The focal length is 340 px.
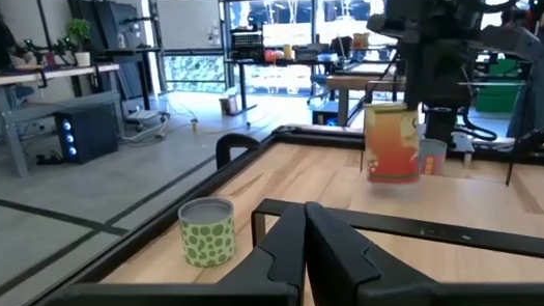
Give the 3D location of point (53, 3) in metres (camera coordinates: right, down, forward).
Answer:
(-2.560, -1.747, 3.922)

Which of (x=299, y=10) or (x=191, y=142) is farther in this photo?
(x=299, y=10)

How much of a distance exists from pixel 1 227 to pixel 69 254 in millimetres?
632

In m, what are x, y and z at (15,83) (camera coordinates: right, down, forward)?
(-1.956, -0.528, 2.538)

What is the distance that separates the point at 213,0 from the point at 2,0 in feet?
7.800

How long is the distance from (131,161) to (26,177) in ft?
2.635

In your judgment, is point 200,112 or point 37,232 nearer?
point 37,232

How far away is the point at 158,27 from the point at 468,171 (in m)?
4.980

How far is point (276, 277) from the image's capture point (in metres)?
0.060

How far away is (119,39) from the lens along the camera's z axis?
12.087ft

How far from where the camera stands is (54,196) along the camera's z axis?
2358mm

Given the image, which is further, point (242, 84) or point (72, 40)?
point (242, 84)

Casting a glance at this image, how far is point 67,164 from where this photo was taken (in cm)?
295.9

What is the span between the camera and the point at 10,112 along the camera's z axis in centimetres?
259.4

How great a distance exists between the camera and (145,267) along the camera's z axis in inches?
15.04

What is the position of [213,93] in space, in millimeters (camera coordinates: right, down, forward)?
(-857, -871, 4986)

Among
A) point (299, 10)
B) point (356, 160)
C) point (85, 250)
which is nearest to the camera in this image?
point (356, 160)

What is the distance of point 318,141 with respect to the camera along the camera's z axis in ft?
2.593

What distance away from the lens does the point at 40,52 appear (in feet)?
10.625

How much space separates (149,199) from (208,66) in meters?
3.019

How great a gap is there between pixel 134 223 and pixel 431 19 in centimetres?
200.2

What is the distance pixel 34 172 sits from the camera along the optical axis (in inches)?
109.89

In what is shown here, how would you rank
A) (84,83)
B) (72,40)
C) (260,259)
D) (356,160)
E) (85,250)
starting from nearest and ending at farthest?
1. (260,259)
2. (356,160)
3. (85,250)
4. (72,40)
5. (84,83)
